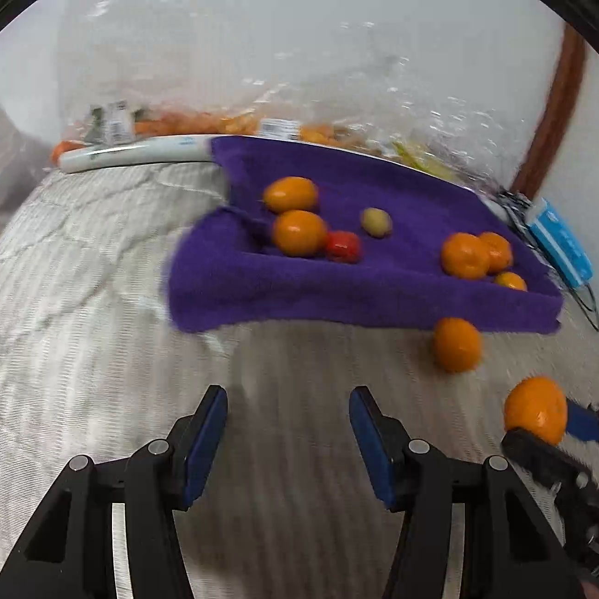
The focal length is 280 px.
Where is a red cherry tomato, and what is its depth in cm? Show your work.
Position in the image: (343, 244)
Edges: (325, 245), (360, 248)
Apparent span = sqrt((360 - 325)^2 + (248 - 245)^2) = 35 px
Real span: about 2.4 cm
Distance = focal length * real span / apparent span = 280 * 2.4 / 35 = 19.2 cm
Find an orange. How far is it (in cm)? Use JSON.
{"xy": [458, 342], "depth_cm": 14.0}
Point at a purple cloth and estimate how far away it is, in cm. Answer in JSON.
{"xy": [227, 271], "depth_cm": 13.0}
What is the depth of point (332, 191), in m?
0.261
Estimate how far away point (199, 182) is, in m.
0.246
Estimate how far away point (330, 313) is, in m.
0.156
